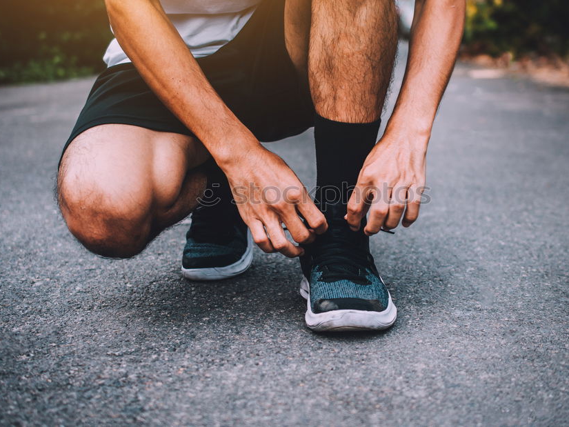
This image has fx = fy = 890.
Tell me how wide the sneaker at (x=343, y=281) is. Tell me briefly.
94 millimeters or so.
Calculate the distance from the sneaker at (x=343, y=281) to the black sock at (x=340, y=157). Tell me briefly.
148 millimeters
